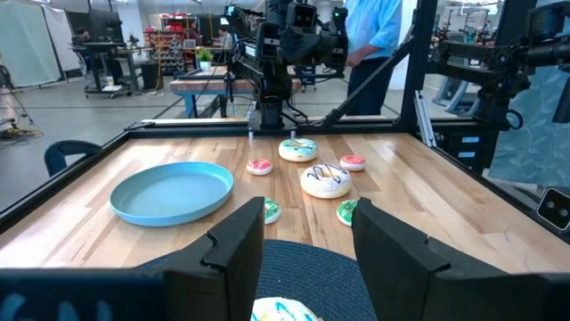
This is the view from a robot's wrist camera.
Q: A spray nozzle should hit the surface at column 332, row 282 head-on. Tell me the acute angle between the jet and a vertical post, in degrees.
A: 2
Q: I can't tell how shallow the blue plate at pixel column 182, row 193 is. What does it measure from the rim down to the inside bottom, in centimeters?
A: 2
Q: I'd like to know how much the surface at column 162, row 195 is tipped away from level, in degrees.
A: 1
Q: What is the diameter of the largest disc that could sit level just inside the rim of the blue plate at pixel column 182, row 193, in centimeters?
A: 18
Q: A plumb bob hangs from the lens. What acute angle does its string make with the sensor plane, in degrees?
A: 24
